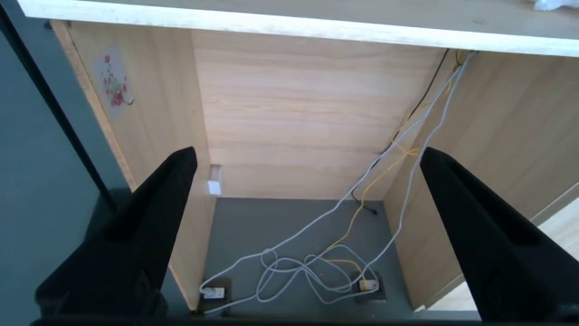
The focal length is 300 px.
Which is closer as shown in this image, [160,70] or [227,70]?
[160,70]

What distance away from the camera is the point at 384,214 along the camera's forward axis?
134.7cm

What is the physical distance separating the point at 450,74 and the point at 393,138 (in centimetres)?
28.9

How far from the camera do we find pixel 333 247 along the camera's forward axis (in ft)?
4.026

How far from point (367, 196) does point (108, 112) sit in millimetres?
1162

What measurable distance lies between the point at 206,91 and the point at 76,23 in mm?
648

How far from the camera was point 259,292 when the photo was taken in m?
1.103

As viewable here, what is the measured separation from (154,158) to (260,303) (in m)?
0.744

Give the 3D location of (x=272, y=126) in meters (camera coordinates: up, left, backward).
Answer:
(0.148, 0.064, -1.048)

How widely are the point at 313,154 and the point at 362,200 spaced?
1.227ft

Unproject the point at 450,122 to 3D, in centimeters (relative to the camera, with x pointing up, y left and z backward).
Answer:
(14.3, -47.8, -93.1)

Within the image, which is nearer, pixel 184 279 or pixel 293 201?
pixel 184 279

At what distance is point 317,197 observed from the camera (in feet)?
4.474

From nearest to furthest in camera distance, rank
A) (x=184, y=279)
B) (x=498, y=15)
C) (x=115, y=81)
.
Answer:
(x=498, y=15) < (x=115, y=81) < (x=184, y=279)

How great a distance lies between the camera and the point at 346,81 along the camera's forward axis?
0.936 meters

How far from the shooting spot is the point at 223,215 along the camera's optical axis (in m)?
1.268

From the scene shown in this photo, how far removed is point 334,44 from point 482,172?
20.47 inches

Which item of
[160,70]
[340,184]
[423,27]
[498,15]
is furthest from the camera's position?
[340,184]

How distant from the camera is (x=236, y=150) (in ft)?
3.703

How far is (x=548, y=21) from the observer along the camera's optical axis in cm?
31.7

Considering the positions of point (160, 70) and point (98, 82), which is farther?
point (160, 70)

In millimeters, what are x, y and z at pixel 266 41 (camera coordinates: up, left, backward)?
(350, 68, -836)

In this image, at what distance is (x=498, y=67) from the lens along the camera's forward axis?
2.498 ft
